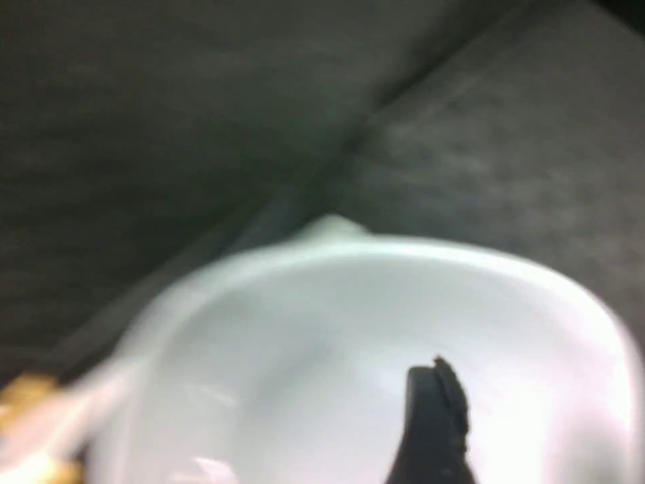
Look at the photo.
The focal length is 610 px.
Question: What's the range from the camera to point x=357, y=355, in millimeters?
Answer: Close to 178 millimeters.

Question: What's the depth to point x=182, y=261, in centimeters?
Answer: About 17.4 centimeters from the camera.

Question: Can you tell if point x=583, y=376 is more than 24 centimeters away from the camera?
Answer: no

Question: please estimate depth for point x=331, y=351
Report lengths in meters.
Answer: Roughly 0.178 meters from the viewpoint.

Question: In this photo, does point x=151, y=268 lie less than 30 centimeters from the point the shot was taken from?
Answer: yes

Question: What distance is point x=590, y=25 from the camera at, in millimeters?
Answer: 170 millimeters from the camera.

